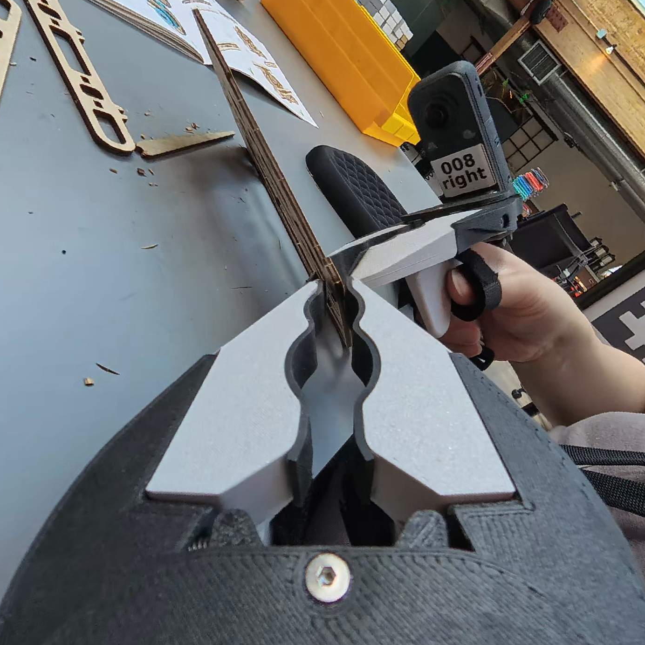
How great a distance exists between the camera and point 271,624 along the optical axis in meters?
0.047

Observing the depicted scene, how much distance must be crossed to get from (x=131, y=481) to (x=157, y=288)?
0.306 ft

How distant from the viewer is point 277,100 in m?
0.372

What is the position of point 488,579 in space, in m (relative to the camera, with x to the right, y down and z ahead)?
(0.022, 0.034, 0.050)

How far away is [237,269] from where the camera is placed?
7.31 inches

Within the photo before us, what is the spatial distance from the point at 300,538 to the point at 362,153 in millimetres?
478

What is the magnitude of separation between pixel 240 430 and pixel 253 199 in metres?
0.187

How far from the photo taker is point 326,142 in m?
0.409

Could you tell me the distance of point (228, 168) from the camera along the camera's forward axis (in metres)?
0.233

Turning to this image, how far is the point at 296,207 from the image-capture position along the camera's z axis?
0.163 m

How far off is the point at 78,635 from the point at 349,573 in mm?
33

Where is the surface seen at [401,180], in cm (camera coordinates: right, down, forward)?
(12.2, -22.1, 57.1)

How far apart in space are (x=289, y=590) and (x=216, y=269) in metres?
0.146

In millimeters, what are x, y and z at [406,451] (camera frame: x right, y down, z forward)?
(16, 24, 71)

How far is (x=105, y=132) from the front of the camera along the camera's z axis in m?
0.175

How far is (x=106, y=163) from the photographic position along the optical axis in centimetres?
16.5

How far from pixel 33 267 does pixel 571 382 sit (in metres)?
0.334

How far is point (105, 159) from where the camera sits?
0.545 ft
